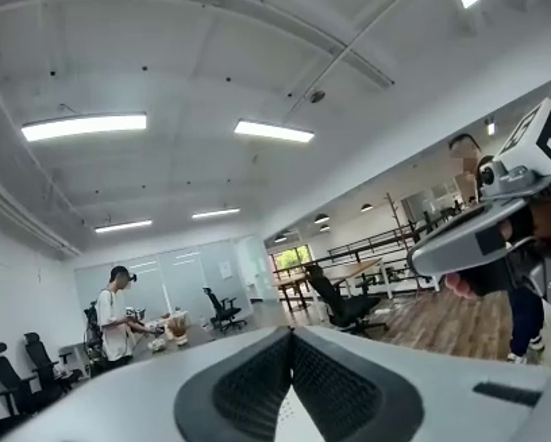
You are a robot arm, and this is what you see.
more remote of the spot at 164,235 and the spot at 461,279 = the spot at 164,235
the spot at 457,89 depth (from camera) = 6 feet
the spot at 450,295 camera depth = 7 feet
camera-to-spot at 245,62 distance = 7 feet
